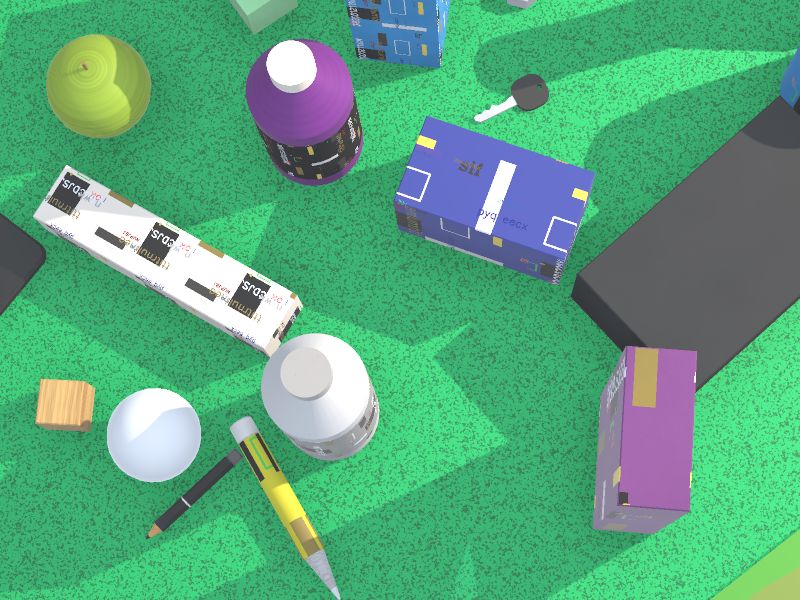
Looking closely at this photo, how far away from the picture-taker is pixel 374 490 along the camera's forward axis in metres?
1.006

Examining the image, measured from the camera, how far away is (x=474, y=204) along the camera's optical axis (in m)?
0.974

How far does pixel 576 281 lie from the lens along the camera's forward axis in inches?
38.58

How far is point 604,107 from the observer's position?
1.059 meters

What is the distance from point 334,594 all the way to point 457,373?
0.172 meters

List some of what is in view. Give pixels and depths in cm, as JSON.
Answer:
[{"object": "bottle", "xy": [320, 396], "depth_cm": 87.3}]

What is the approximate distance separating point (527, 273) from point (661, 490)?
0.821ft

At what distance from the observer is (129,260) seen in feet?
3.320

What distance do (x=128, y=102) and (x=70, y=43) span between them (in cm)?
5.9

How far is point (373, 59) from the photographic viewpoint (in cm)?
107.3

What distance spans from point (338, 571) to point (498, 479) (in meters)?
0.125

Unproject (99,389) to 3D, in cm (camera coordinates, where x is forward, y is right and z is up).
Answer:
(103.1, -21.0, -6.2)

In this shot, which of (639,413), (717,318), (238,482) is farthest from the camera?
(238,482)

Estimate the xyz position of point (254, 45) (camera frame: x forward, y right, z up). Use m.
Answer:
(1.083, -0.107, 0.187)

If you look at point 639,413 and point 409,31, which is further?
point 409,31

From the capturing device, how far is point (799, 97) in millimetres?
1001

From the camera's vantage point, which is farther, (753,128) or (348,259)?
(348,259)

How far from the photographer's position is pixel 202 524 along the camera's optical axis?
1006 mm
